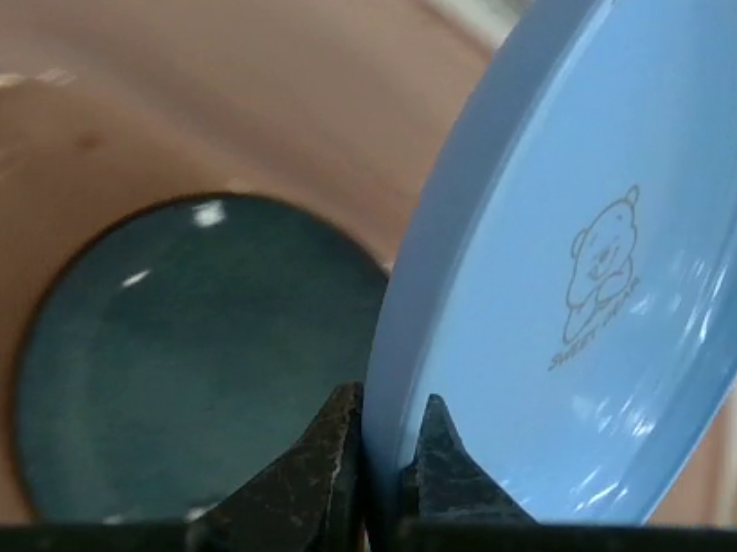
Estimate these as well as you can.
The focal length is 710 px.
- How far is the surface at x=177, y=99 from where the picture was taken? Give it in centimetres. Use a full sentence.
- The range from the camera to the surface at x=177, y=99 is 41.1 centimetres.
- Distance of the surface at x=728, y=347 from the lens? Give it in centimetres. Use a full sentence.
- In camera coordinates, the surface at x=728, y=347 has a depth of 21.5 centimetres.
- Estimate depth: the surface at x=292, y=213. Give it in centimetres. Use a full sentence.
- The range from the camera to the surface at x=292, y=213 is 41.3 centimetres.
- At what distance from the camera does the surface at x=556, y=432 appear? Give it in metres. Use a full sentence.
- The surface at x=556, y=432 has a depth from the camera of 0.187 metres.
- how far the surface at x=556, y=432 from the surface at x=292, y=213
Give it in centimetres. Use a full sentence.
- The distance of the surface at x=556, y=432 from the surface at x=292, y=213 is about 25.7 centimetres.
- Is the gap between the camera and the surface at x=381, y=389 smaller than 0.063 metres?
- Nope.
